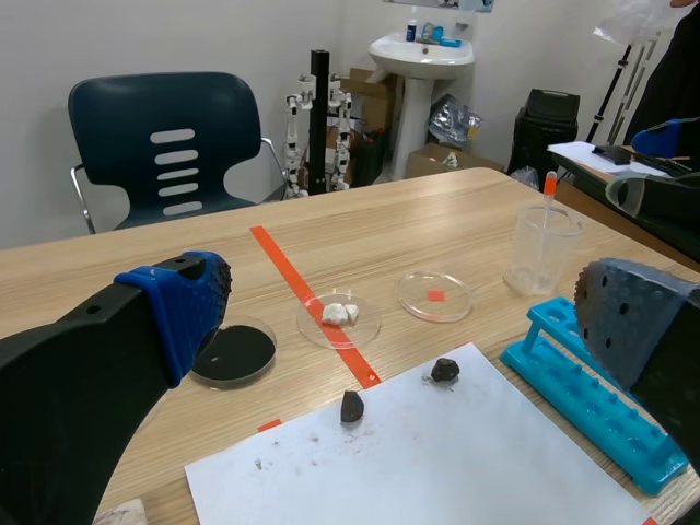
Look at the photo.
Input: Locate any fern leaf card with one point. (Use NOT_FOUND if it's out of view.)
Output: NOT_FOUND
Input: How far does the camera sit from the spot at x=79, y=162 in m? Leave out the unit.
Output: 1.088
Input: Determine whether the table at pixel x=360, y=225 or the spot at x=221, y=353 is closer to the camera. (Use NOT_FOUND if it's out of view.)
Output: spot at x=221, y=353
